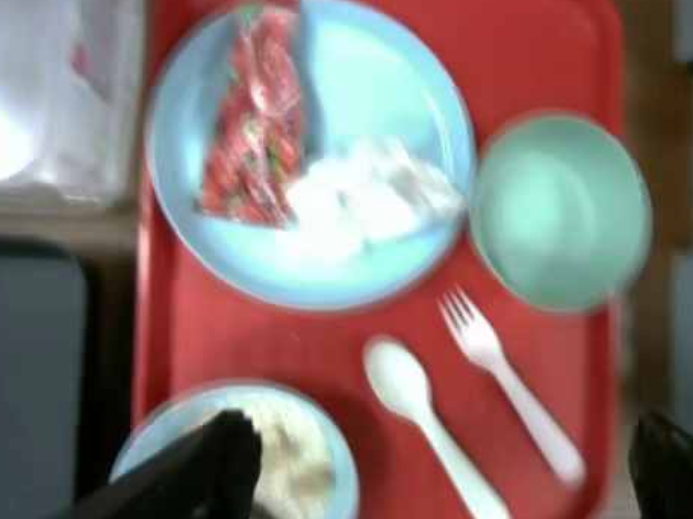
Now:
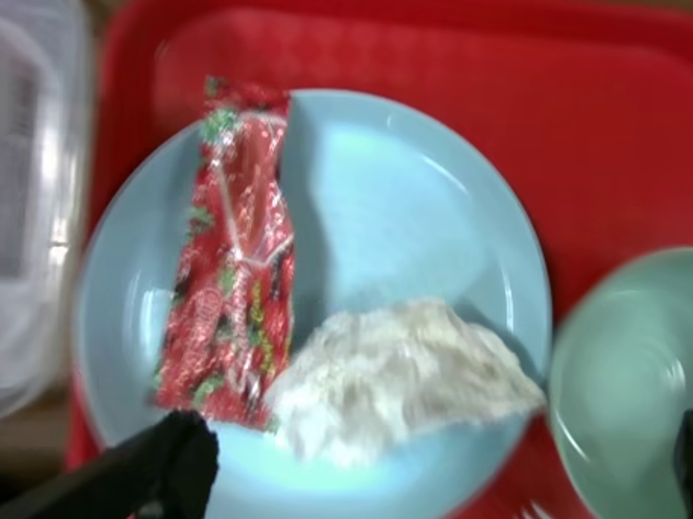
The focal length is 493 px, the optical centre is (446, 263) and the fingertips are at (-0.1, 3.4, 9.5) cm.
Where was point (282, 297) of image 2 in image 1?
[292, 137]
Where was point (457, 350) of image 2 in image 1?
[411, 172]
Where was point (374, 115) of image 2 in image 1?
[355, 16]
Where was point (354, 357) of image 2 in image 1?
[343, 172]
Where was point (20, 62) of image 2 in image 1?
out of view
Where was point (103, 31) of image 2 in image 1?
out of view
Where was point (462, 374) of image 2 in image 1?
[415, 183]
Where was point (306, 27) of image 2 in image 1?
out of view
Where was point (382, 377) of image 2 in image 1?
[361, 185]
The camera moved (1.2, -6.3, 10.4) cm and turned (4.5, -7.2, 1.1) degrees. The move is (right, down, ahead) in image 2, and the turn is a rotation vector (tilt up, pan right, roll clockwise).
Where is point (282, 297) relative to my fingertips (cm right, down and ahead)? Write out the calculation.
Match in image 1: (292, 137)
Lens distortion: small
With the camera's turn undone = (292, 137) rotated by (-4.5, 7.2, -1.1) degrees = (358, 183)
Disparity in y = 183 - 297 = -114 px
Pixels from centre = 183 - 263 = -80 px
Depth = (focal length * move down - pixels from centre * move ahead) / disparity = (493 * (-6.3) - (-80) * 10.4) / (-114) = (-3105.9 - (-832)) / (-114) = -2273.9 / (-114) = 19.9 cm
Right of the camera = (x - centre x) * depth / focal length = (282 - 446) * 19.9 / 493 = -6.6 cm
Down from the camera = (y - centre y) * depth / focal length = (297 - 263) * 19.9 / 493 = 1.4 cm
From the fingertips = (right, down, depth) - fingertips = (-6.6, 1.4, 19.9) - (-0.1, 3.4, 9.5) = (-6.5, -2.0, 10.4) cm
Would closing now pinch that exact spot? no
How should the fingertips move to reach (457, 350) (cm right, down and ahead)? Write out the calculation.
Match in image 1: (411, 172)
Lens distortion: small
With the camera's turn undone = (411, 172) rotated by (-4.5, 7.2, -1.1) degrees = (472, 212)
Disparity in y = 212 - 350 = -138 px
Pixels from centre = 212 - 263 = -51 px
Depth = (focal length * move down - pixels from centre * move ahead) / disparity = (493 * (-6.3) - (-51) * 10.4) / (-138) = (-3105.9 - (-530.4)) / (-138) = -2575.5 / (-138) = 18.7 cm
Right of the camera = (x - centre x) * depth / focal length = (457 - 446) * 18.7 / 493 = 0.4 cm
Down from the camera = (y - centre y) * depth / focal length = (350 - 263) * 18.7 / 493 = 3.3 cm
From the fingertips = (right, down, depth) - fingertips = (0.4, 3.3, 18.7) - (-0.1, 3.4, 9.5) = (0.5, -0.1, 9.2) cm
Would closing now pinch that exact spot? no
